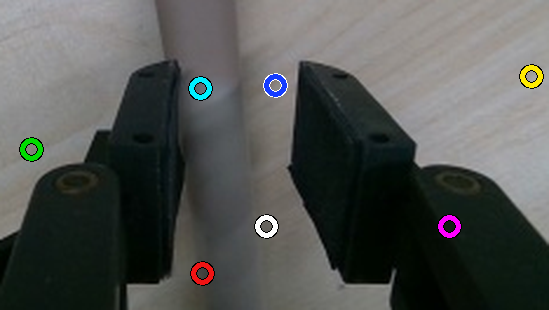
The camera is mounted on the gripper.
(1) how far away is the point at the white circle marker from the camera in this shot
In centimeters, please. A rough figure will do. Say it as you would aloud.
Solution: Thirteen centimetres
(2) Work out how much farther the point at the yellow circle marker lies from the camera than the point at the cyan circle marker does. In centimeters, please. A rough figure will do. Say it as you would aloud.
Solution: Three centimetres
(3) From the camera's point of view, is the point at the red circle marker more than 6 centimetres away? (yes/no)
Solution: Yes
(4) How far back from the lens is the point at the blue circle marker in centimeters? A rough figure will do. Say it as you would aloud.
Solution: Thirteen centimetres
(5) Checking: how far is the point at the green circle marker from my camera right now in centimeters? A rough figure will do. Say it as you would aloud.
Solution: Twelve centimetres
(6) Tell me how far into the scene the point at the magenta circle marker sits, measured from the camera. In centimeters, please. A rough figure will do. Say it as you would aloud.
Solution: Seven centimetres
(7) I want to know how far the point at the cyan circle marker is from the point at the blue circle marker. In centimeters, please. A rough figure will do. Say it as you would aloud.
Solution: Three centimetres
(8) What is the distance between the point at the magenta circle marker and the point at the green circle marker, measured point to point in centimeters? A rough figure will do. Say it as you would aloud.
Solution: Ten centimetres
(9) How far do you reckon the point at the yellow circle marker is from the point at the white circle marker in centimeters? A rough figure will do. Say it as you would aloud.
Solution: Seven centimetres
